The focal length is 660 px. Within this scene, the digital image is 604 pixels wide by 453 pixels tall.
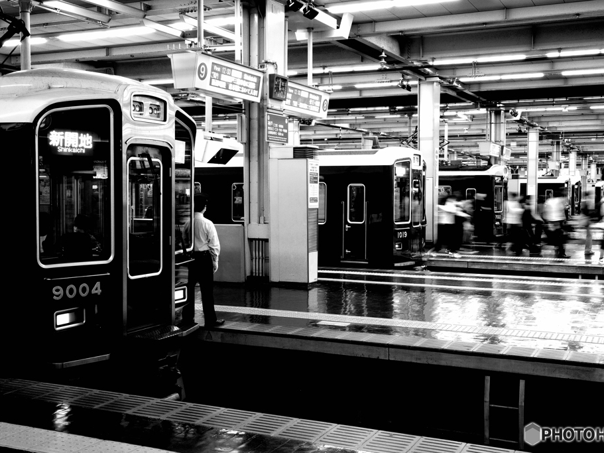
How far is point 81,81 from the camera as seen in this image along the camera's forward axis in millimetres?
6813

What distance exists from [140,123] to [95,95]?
62 centimetres

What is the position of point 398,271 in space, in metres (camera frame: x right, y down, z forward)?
(2.12, 0.99, 14.56)

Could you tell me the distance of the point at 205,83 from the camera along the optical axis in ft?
32.3

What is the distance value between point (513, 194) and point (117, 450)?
76.9ft

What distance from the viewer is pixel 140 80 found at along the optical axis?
66.5 ft

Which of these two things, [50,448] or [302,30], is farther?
[302,30]

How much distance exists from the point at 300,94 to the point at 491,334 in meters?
6.44

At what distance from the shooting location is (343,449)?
507cm

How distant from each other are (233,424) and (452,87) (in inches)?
724

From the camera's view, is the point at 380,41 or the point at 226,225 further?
the point at 380,41

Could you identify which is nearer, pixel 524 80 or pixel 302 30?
pixel 302 30

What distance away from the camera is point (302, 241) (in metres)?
11.9

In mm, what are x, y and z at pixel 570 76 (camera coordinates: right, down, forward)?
(8685, -4846, 21498)

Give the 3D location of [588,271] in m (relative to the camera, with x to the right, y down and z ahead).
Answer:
(6.73, 1.06, 15.63)

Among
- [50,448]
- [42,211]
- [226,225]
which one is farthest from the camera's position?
[226,225]

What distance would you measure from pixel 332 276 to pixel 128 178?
722cm

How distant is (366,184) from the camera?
15666 millimetres

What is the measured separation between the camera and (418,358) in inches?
282

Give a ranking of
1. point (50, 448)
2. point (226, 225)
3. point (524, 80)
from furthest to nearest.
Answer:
point (524, 80), point (226, 225), point (50, 448)

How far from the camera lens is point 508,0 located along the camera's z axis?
13850mm

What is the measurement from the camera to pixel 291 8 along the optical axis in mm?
12094

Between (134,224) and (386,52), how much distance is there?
11531 millimetres
